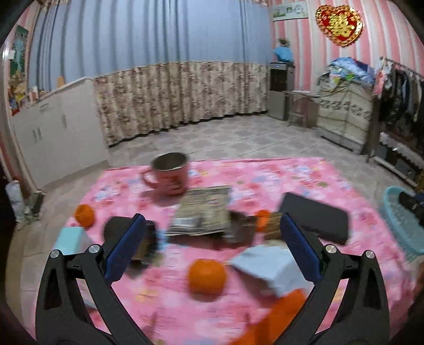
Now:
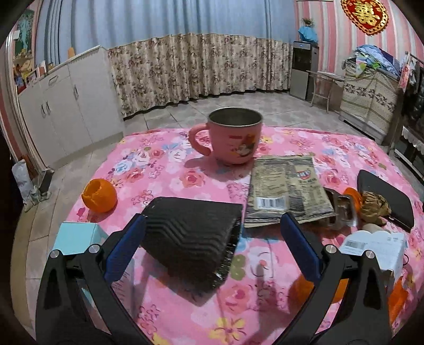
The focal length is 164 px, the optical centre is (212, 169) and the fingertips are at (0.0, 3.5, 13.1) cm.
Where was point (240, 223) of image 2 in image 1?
[156, 233]
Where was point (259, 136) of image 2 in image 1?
[187, 174]
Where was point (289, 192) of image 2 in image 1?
[198, 215]
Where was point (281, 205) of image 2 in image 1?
[189, 223]
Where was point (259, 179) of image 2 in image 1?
[182, 205]
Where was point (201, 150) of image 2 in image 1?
[151, 185]
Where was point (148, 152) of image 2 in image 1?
[118, 185]
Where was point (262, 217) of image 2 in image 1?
[176, 230]
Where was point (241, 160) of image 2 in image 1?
[174, 192]
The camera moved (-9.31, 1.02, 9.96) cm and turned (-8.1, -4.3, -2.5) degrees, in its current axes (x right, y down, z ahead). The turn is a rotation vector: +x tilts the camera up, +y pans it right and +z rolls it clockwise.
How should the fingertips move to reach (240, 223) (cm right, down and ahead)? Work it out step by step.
Same point in image 1: (156, 233)
Lens distortion: too large to triangulate
Depth ≈ 13.6 cm
Right of the camera ≈ 2.5 cm
Down from the camera ≈ 4.7 cm
From the fingertips = (right, down, depth) - fingertips = (2.5, 4.7, 13.6) - (0.0, 3.5, 13.1) = (2.5, 1.2, 0.5) cm
Between the fingers? maybe
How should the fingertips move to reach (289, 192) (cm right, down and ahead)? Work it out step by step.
Same point in image 1: (198, 215)
Lens distortion: too large to triangulate
Depth ≈ 17.1 cm
Right of the camera ≈ 8.8 cm
Down from the camera ≈ 2.7 cm
From the fingertips = (right, down, depth) - fingertips = (8.8, 2.7, 17.1) - (0.0, 3.5, 13.1) = (8.8, -0.8, 4.0) cm
Between the fingers? no
